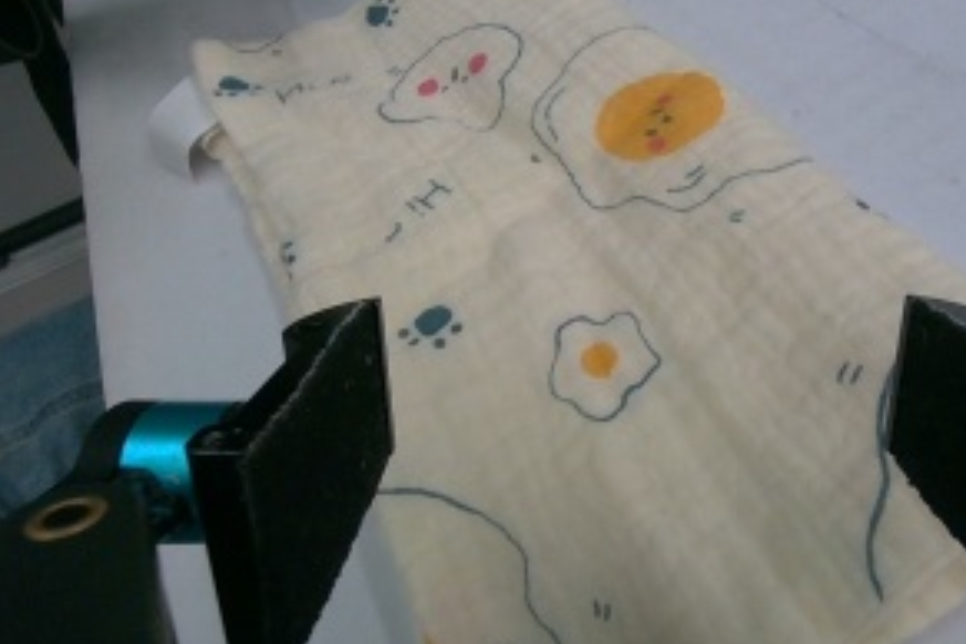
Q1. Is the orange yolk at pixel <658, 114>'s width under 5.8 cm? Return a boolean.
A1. True

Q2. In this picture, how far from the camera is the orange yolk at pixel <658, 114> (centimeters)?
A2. Close to 20.1 cm.

